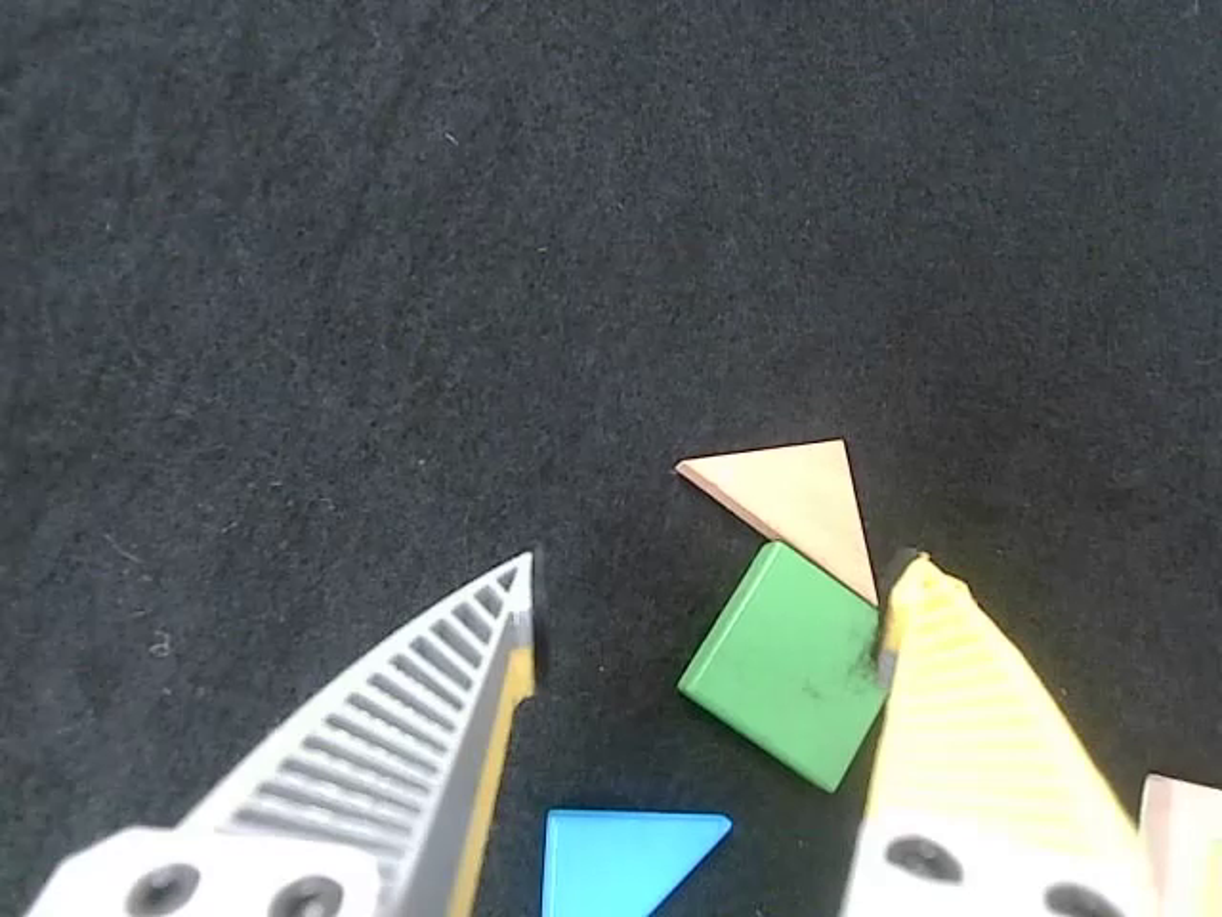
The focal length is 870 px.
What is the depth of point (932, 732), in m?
0.097
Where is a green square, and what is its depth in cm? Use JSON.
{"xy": [787, 661], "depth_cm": 16.5}
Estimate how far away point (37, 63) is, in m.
0.173
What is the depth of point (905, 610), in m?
0.122
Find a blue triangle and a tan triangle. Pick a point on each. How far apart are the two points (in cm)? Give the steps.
Blue triangle: pixel (621, 849), depth: about 16.0 cm
Tan triangle: pixel (793, 501), depth: about 17.8 cm
Offset across the image: about 7.2 cm
Depth offset = 17.8 - 16.0 = 1.8 cm
Straight-line distance = sqrt(offset across the image^2 + depth offset^2) = sqrt(7.2^2 + 1.8^2) = 7.4 cm
